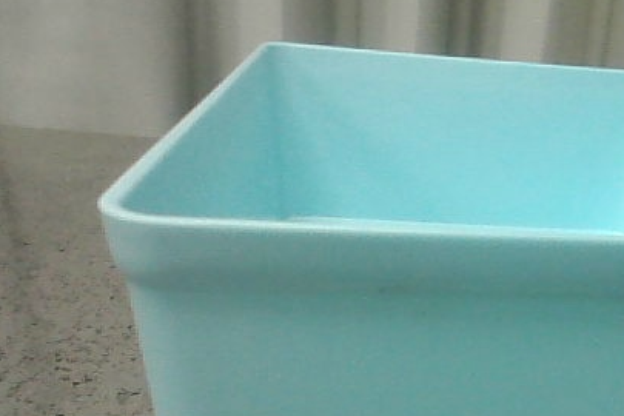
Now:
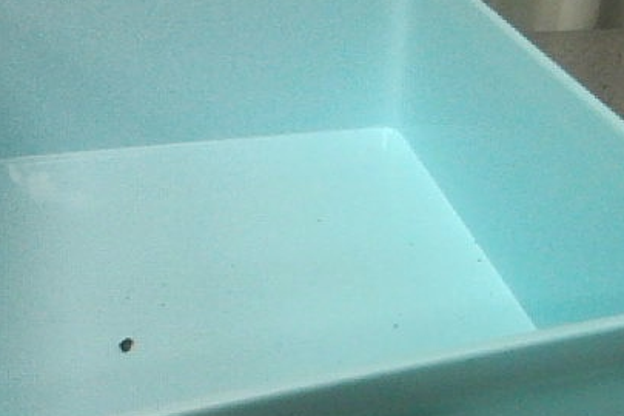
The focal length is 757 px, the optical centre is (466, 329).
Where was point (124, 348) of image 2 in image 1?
hidden
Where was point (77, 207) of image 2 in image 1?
hidden
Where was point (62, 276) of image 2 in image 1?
hidden
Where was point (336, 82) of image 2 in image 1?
[574, 187]
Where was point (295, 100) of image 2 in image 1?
[535, 199]
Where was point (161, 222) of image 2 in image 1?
hidden
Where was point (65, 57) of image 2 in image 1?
[362, 140]
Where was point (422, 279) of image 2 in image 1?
out of view
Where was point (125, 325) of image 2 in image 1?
hidden
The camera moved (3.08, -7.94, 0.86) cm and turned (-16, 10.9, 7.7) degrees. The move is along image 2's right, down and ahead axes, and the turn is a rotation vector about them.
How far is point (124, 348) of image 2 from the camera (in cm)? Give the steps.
Match in image 1: hidden, so can't triangulate
Depth by eye ~ 29.1 cm
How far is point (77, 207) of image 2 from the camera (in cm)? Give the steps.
Match in image 1: hidden, so can't triangulate
Depth by eye ~ 35.9 cm
